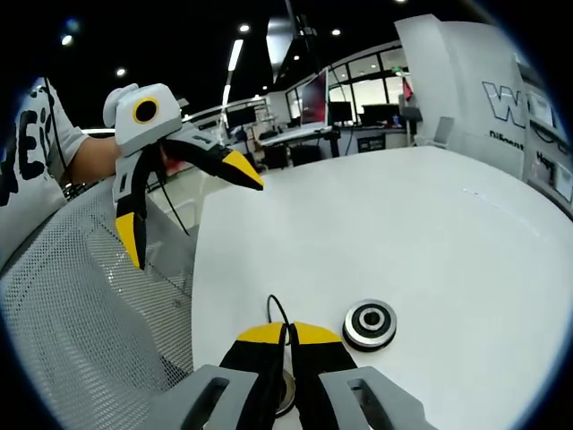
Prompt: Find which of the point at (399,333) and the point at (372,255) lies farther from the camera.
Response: the point at (372,255)

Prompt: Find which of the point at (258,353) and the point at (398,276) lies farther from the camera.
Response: the point at (398,276)

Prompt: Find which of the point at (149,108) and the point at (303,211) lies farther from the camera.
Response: the point at (303,211)

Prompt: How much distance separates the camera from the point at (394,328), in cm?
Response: 11.0 cm

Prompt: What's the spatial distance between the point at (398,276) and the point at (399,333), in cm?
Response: 6.7 cm

